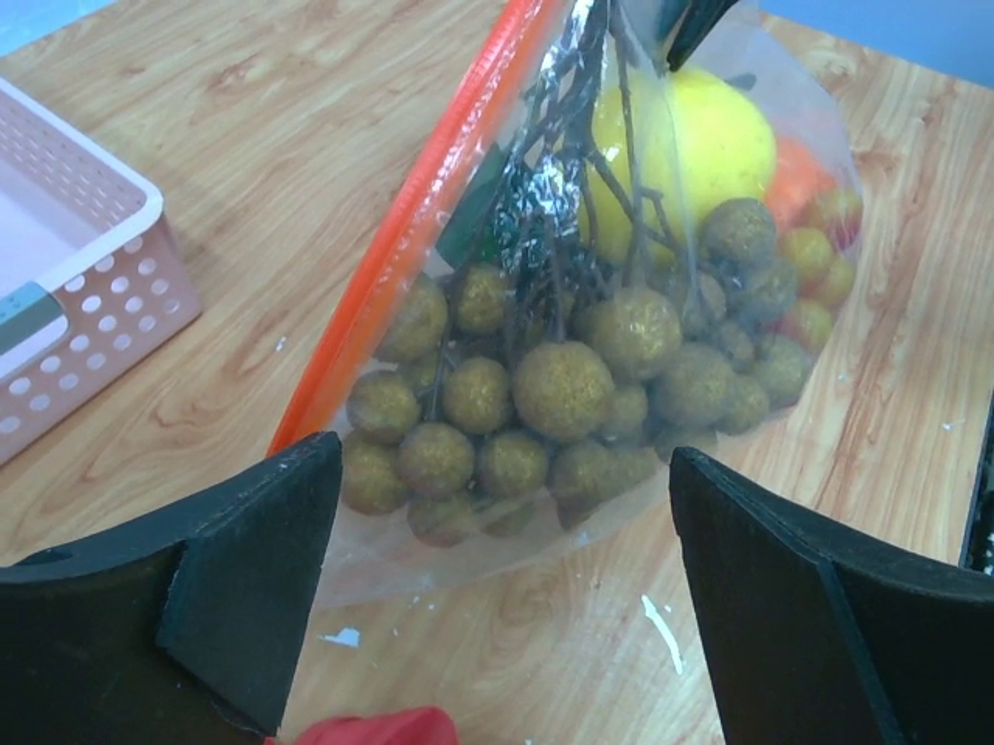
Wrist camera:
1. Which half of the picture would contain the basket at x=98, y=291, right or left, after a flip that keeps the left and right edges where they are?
left
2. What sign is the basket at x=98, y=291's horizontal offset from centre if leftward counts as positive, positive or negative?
positive
